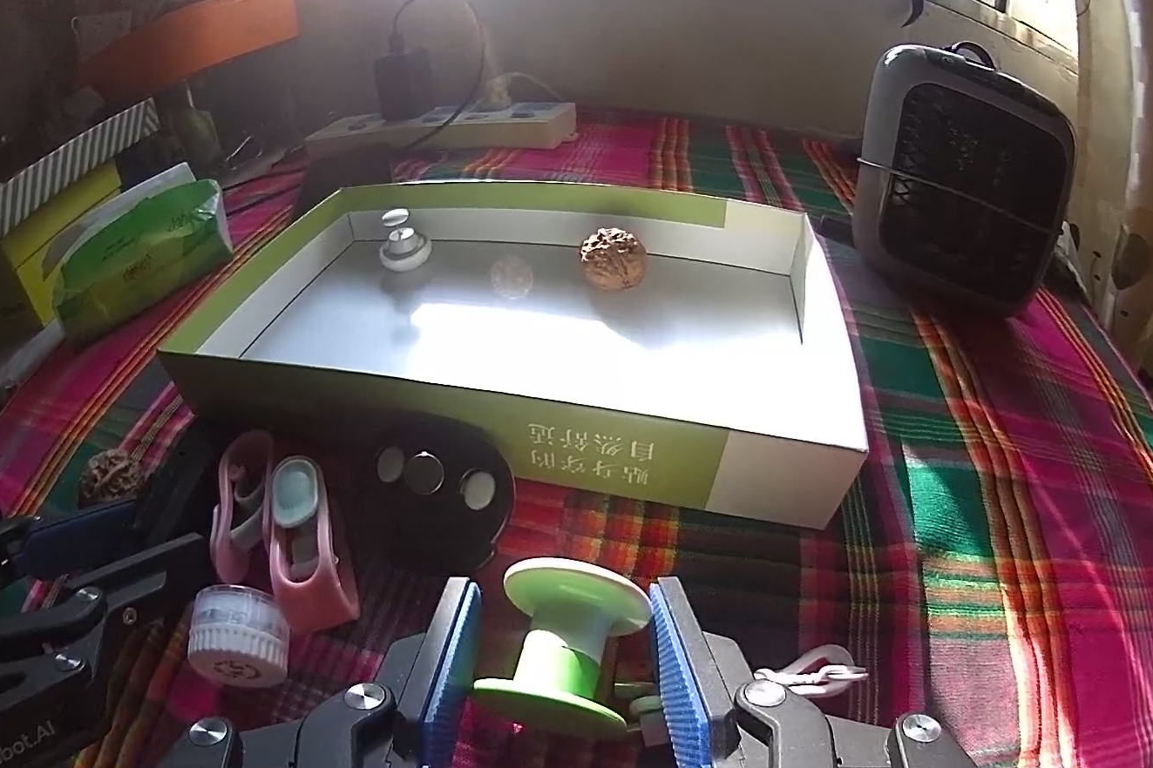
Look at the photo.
Looking at the picture, what's the actual width of the walnut at (612, 253) (millimetres)?
27
What depth would a depth sensor at the camera report for the walnut at (612, 253) (millimetres)?
203
Say the depth of the green plastic spool. I need it in millimetres.
106
Judging from the image, how far is the white cap at (239, 635) from the walnut at (612, 253) (millimetres)?
184
